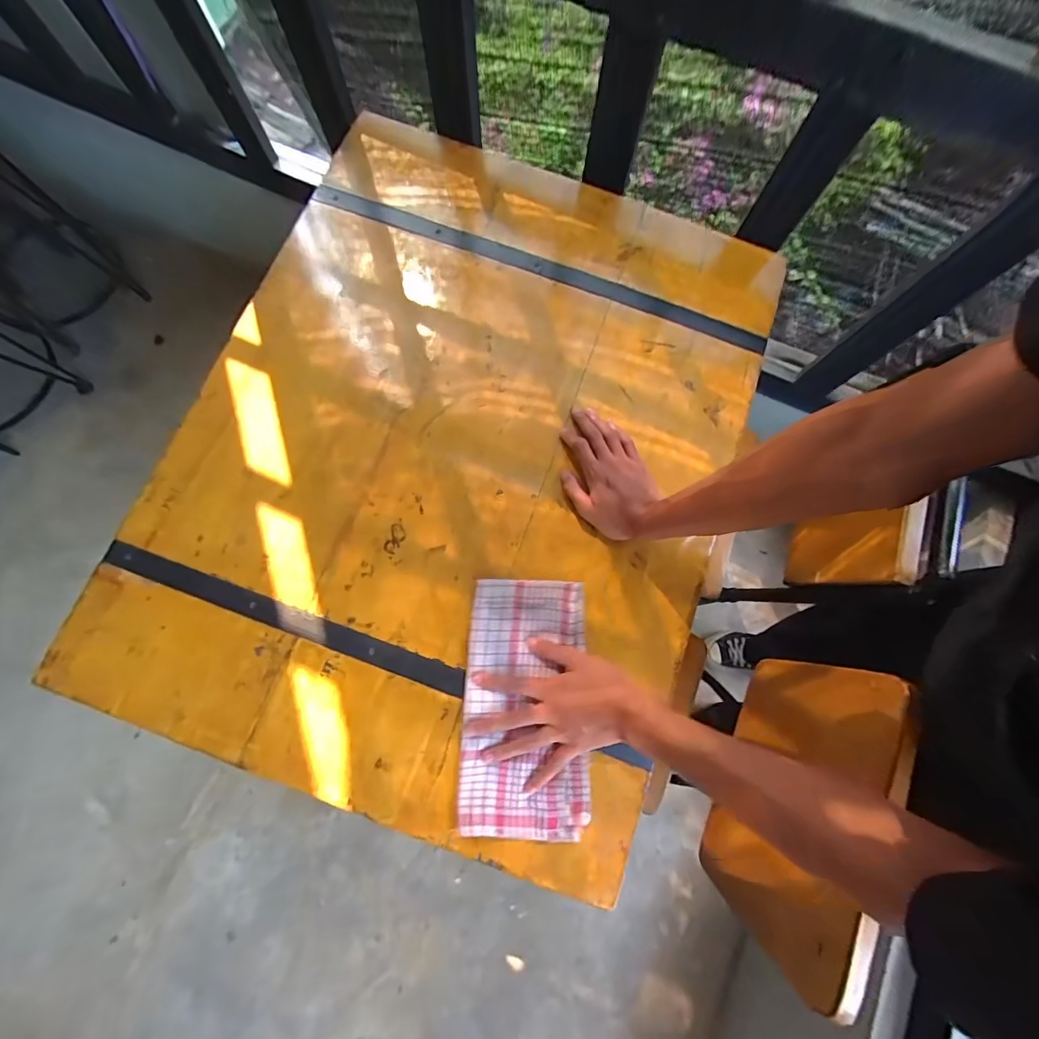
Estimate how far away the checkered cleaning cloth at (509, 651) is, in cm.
51.3
